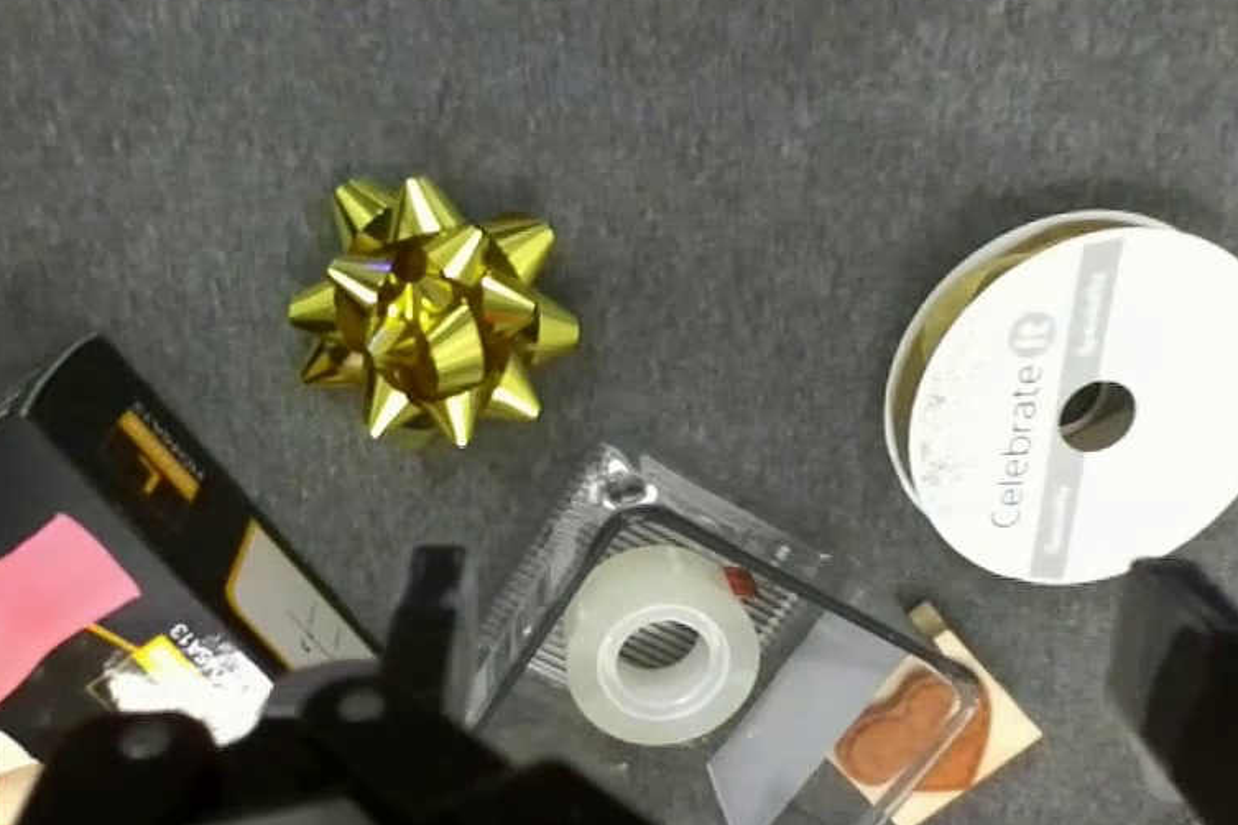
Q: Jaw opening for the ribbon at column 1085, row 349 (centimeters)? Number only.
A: 9.9
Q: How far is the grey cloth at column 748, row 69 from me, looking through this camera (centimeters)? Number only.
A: 29.0
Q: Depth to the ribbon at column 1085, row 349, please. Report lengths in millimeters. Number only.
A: 305
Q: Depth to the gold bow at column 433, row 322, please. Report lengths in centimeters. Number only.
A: 28.4
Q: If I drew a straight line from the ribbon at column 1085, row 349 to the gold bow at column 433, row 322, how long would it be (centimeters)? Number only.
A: 16.4
